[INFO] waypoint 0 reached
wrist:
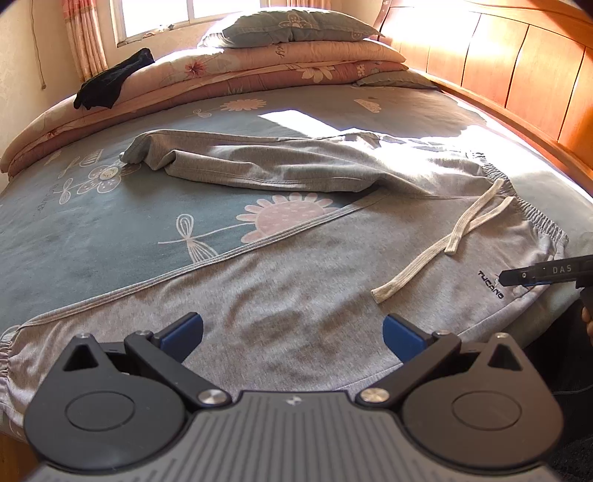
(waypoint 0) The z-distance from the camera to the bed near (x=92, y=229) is 392 millimeters.
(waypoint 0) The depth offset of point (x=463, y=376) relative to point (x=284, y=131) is -554 millimeters.
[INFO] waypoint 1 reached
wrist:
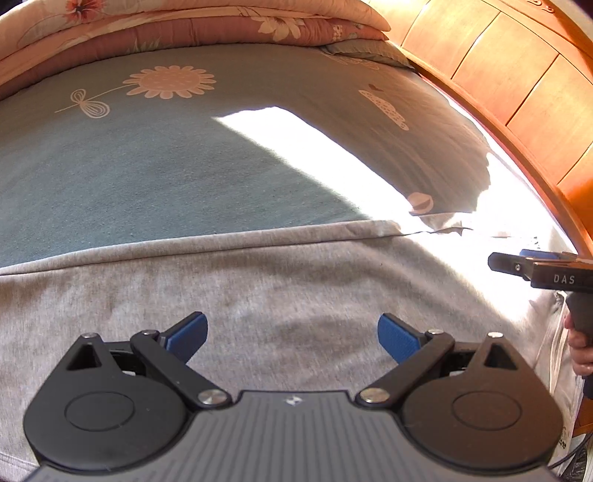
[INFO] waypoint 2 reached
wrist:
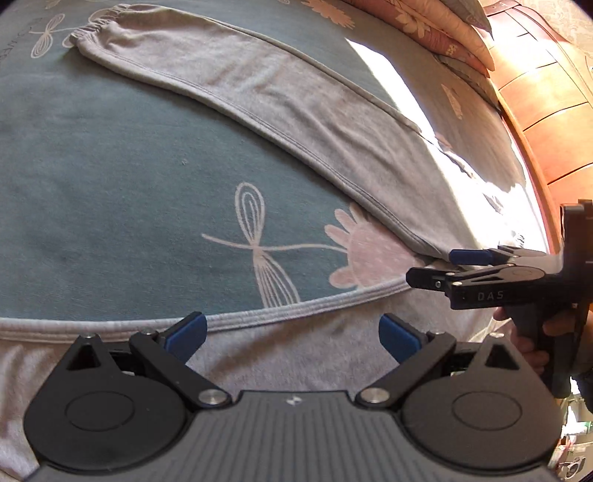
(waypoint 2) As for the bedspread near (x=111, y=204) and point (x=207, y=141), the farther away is point (x=207, y=141).
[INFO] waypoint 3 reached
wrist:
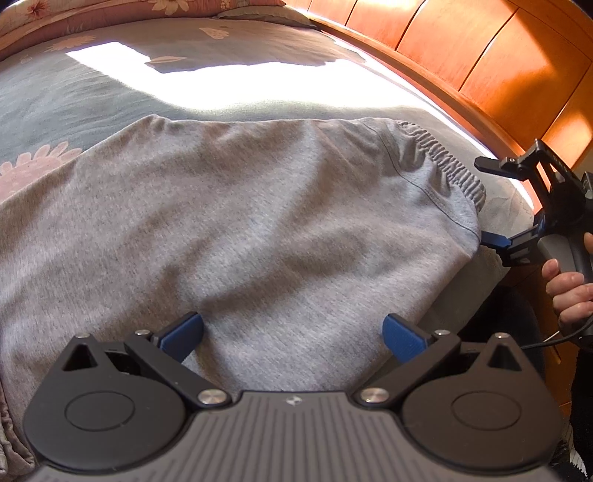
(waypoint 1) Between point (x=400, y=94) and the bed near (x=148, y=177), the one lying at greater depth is point (x=400, y=94).
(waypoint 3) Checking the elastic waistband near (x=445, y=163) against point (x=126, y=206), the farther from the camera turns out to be the elastic waistband near (x=445, y=163).
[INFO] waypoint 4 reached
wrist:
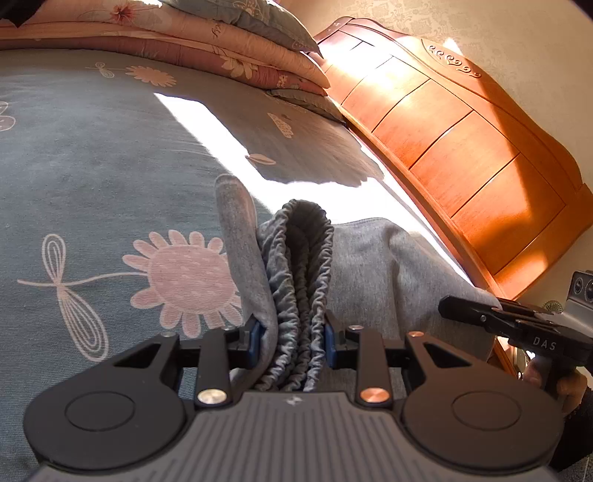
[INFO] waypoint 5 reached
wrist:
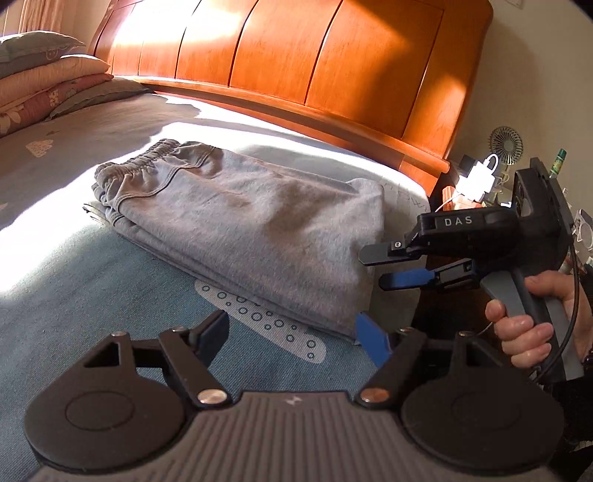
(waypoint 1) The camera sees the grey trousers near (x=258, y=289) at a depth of 210 millimeters.
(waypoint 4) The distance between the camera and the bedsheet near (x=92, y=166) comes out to 286 millimeters.
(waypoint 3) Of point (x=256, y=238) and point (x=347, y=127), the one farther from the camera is point (x=347, y=127).
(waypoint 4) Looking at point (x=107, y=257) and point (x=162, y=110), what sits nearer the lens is point (x=107, y=257).
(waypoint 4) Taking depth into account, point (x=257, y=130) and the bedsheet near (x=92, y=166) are 420 millimeters apart.
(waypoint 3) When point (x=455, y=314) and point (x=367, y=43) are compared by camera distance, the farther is point (x=367, y=43).
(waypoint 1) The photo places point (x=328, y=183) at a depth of 301 millimeters.
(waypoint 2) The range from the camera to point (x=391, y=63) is 488 millimeters.
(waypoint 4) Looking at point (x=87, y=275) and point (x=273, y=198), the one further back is point (x=273, y=198).
